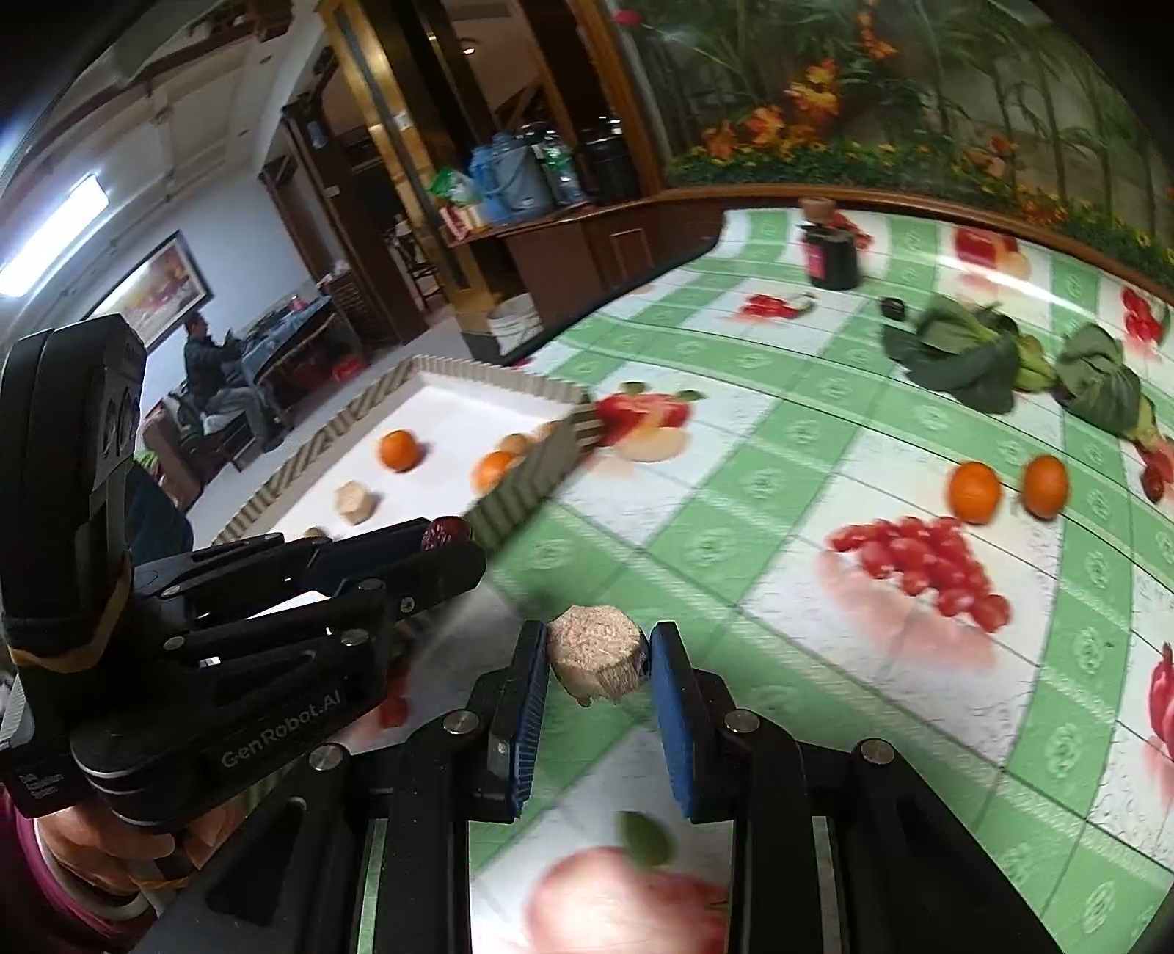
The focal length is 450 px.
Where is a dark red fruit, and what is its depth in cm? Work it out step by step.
Position in the image: (442, 531)
Opposite edges: (422, 537), (467, 524)
Apparent span = sqrt((467 - 422)**2 + (537 - 524)**2) = 47 px
Physical span ~ 1.8 cm
Distance = focal length * physical span / apparent span = 450 * 1.8 / 47 = 17.2 cm
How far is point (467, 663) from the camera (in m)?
0.203
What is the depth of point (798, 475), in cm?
22.0
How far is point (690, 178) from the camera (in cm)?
105.2
